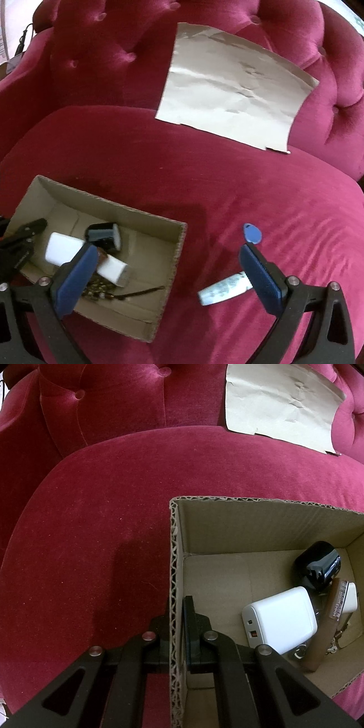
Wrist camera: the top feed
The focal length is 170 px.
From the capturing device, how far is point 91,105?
16.60 inches

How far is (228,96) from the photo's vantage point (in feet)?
1.108

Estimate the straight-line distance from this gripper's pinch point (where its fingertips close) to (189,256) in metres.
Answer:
0.096

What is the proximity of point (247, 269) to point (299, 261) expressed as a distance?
0.199 meters

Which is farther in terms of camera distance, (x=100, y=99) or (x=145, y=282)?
(x=100, y=99)

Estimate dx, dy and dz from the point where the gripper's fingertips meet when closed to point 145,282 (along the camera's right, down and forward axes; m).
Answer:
(-0.035, 0.076, 0.052)

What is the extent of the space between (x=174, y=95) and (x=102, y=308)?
1.319 ft

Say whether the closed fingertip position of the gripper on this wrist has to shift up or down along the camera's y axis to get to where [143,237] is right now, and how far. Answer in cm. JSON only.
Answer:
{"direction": "down", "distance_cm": 2.6}

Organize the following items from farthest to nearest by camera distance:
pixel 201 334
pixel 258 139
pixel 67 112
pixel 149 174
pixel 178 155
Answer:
pixel 67 112, pixel 258 139, pixel 178 155, pixel 149 174, pixel 201 334

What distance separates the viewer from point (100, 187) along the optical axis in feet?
0.827

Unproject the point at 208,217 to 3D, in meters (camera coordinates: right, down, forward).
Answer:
(0.038, 0.050, 0.240)

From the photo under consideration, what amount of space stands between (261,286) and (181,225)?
99 millimetres

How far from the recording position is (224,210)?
0.817ft

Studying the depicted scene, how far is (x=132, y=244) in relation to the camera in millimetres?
205

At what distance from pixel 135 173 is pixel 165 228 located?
12.9cm

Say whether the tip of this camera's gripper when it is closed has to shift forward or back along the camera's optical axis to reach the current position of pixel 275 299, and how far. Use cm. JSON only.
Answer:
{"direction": "back", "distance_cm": 6.7}

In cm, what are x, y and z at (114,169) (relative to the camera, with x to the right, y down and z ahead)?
(-11.4, -2.3, 27.5)

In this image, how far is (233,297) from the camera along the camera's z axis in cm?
17.8

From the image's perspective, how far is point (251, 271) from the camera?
0.291 ft

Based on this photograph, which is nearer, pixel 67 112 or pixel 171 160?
pixel 171 160

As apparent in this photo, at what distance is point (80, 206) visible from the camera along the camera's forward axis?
0.206m

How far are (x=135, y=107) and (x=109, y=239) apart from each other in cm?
34.2

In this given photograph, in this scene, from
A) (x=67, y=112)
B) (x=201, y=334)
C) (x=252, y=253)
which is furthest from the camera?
(x=67, y=112)

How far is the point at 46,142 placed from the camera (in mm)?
307

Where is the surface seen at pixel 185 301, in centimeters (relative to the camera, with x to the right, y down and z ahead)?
(0.7, 14.4, 17.3)

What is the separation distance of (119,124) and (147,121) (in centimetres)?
6.2

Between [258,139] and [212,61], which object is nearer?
[212,61]
